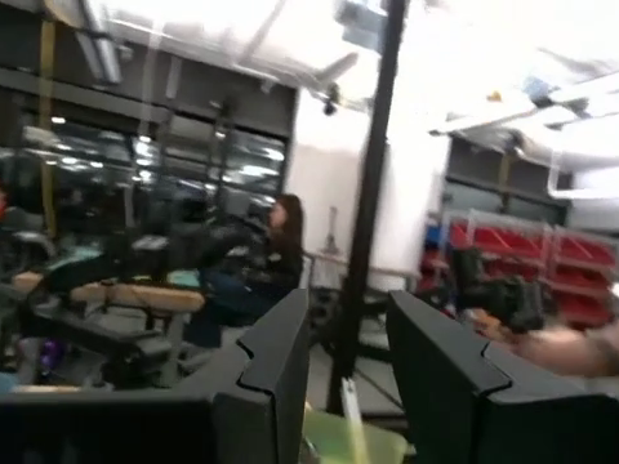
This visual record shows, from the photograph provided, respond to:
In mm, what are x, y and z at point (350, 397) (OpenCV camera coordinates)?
(72, 294, 736)

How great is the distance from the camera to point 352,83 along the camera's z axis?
4.616m

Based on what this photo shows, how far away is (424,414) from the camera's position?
0.079 meters

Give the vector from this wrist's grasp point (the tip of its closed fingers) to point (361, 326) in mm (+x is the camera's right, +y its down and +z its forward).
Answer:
(87, 157, 667)

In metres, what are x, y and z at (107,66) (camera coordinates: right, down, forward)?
(-1.932, -1.584, 3.975)

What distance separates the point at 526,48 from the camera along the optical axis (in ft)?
10.448

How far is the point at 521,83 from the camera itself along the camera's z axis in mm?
3446

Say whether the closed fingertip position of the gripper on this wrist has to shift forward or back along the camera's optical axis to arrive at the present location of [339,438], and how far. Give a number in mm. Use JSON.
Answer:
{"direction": "forward", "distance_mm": 562}

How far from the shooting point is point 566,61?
3235 mm

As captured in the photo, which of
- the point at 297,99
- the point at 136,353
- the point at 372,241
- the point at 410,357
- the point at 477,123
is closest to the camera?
the point at 410,357

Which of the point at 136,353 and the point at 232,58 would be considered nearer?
the point at 136,353

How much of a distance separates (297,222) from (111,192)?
2657mm

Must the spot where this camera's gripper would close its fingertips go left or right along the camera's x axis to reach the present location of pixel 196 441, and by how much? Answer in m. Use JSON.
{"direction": "left", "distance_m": 0.020}

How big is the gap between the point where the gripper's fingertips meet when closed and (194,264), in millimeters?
509

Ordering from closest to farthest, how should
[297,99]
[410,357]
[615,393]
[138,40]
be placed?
[615,393] < [410,357] < [138,40] < [297,99]

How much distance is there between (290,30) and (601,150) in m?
3.584

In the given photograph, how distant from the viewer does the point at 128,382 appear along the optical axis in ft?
2.117

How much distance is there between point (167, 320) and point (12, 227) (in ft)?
7.937

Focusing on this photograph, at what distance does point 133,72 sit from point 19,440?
4990 millimetres

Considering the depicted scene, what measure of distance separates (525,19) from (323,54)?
1.916 metres

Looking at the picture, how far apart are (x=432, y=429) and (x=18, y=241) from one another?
4.236 meters

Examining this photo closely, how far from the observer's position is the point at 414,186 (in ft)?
15.278

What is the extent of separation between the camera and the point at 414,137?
15.086 feet

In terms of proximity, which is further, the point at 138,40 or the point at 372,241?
the point at 138,40

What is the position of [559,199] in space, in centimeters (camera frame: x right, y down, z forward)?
(303.4, -40.0, 504.8)

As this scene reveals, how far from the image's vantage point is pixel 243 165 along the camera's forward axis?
4829mm
